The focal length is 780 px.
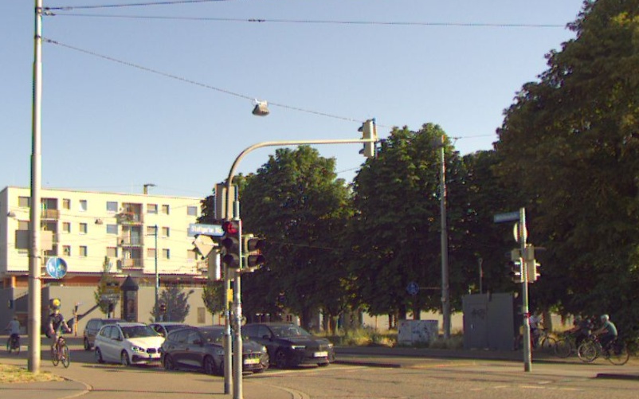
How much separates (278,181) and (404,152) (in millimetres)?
9769

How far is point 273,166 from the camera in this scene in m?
56.9

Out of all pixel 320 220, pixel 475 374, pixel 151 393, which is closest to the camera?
pixel 151 393

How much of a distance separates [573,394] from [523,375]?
13.9 ft

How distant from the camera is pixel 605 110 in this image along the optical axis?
32.7 metres

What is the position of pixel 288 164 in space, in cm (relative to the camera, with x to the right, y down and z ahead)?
(-222, -234, 5571)

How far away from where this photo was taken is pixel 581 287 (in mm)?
36520

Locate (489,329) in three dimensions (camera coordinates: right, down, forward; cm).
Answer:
(793, 597, 3832)

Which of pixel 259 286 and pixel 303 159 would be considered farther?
pixel 259 286

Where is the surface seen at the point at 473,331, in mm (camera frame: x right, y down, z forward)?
(7313, 6157, 38901)

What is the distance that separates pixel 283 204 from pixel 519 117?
22.6 meters

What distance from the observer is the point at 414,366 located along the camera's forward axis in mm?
21148

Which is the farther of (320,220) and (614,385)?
(320,220)

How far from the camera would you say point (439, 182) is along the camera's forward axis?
5006 cm

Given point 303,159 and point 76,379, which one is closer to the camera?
point 76,379

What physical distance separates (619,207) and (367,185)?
19.1 m

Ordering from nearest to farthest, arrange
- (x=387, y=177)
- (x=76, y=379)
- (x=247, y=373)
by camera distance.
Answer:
(x=76, y=379), (x=247, y=373), (x=387, y=177)

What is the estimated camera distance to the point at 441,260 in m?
51.1

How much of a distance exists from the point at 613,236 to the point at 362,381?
2429cm

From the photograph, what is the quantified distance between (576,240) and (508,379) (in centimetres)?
2099

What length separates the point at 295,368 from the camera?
71.6ft

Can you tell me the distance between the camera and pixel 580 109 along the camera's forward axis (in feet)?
122

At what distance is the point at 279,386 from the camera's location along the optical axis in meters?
16.2
